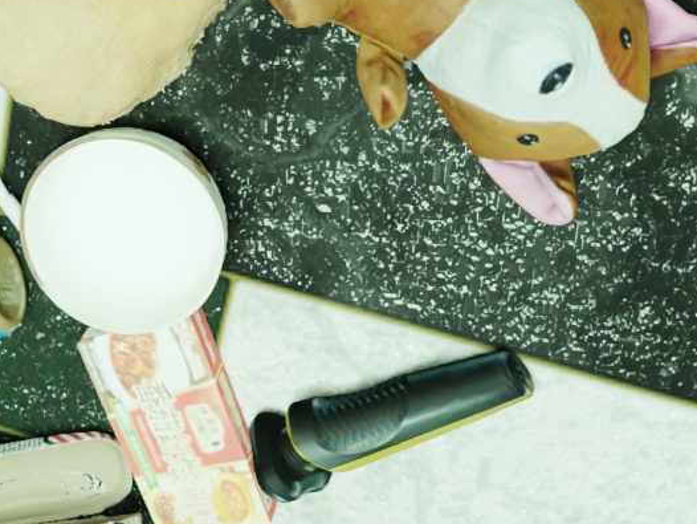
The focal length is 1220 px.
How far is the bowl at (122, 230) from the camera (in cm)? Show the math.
Edges: (18, 230), (227, 230)
Real span ≈ 11.6 cm
Span in pixels = 227 - 18 = 209 px
Distance from the camera = focal length * real span / span in pixels = 1220 * 11.6 / 209 = 67.7 cm
